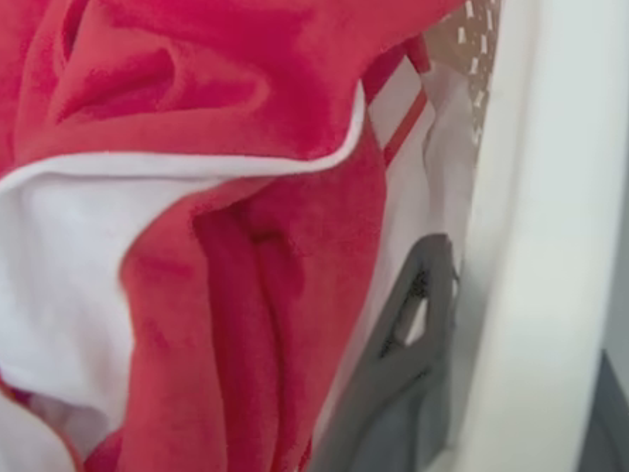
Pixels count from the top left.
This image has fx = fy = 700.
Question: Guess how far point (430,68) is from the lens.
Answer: Around 17.0 centimeters.

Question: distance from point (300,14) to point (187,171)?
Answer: Around 3.5 centimeters.

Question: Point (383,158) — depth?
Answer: Around 16.0 centimeters.

